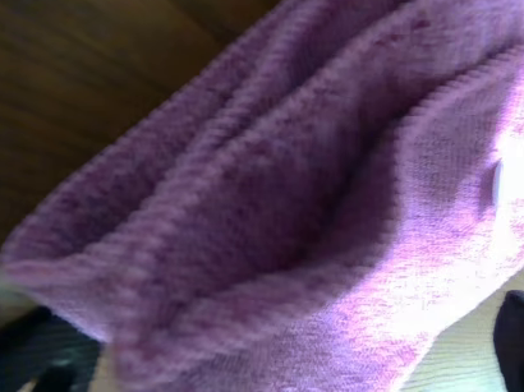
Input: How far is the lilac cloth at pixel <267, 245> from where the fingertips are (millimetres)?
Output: 24 millimetres.
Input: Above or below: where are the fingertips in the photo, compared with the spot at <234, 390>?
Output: Above.
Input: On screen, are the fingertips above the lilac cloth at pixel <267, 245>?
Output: No.
